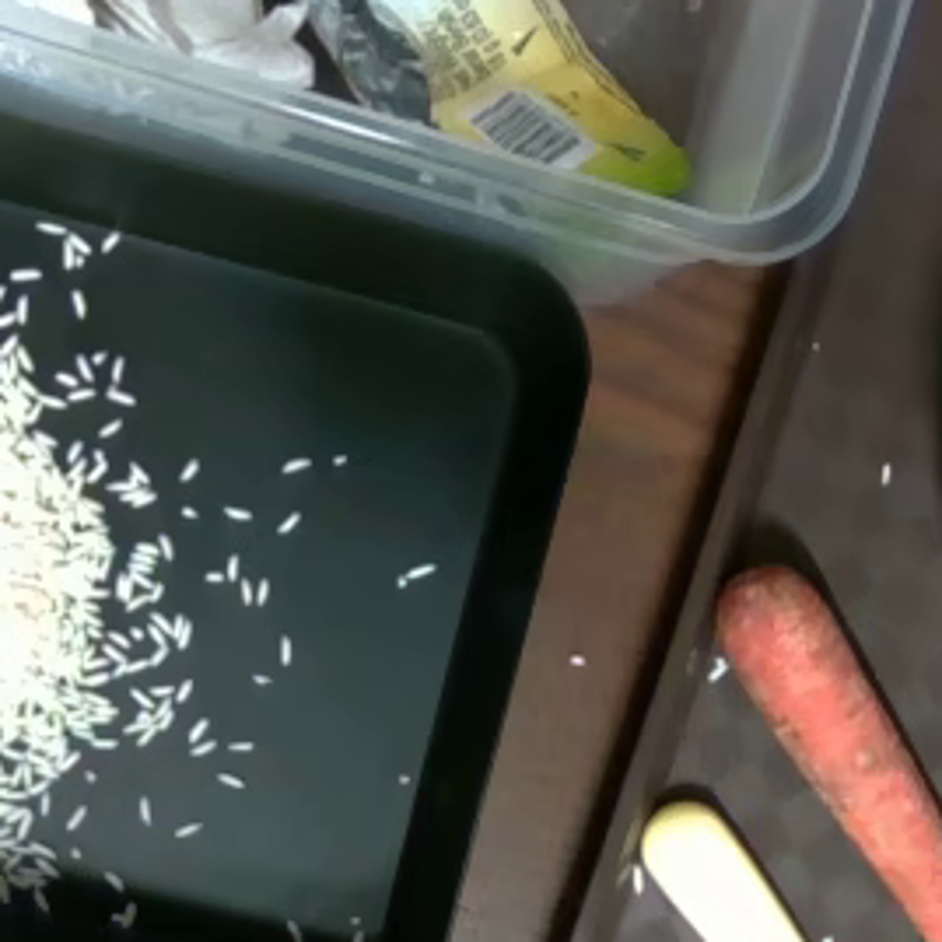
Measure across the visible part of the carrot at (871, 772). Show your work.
True span ≈ 2.5 cm
Opposite edges: (825, 800), (909, 750)
Span in pixels = sqrt((909 - 825)^2 + (800 - 750)^2) = 98 px
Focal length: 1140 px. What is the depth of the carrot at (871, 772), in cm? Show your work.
Distance = focal length * true span / span in pixels = 1140 * 2.5 / 98 = 29.1 cm
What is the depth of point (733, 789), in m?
0.293
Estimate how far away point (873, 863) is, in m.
0.295
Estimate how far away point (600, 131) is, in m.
0.273
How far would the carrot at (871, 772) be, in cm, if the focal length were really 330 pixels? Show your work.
Distance = focal length * true span / span in pixels = 330 * 2.5 / 98 = 8.4 cm
